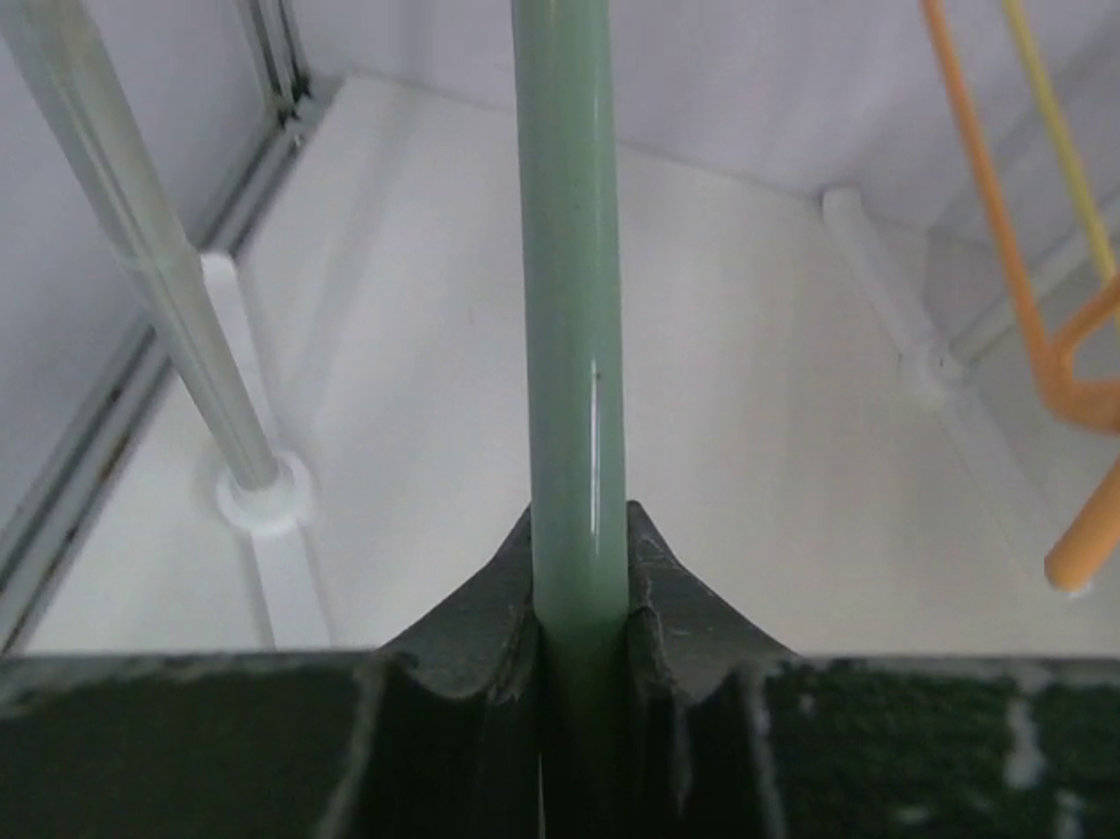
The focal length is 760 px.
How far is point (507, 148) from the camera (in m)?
0.650
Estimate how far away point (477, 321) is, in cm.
57.1
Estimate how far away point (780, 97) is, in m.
0.599
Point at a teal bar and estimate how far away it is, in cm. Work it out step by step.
Position in the image: (563, 66)
Edges: (530, 407), (622, 404)
Apparent size = sqrt((622 - 530)^2 + (407 - 404)^2) = 92 px
Actual size: about 1.1 cm
Distance = focal length * actual size / apparent size = 760 * 1.1 / 92 = 9.1 cm
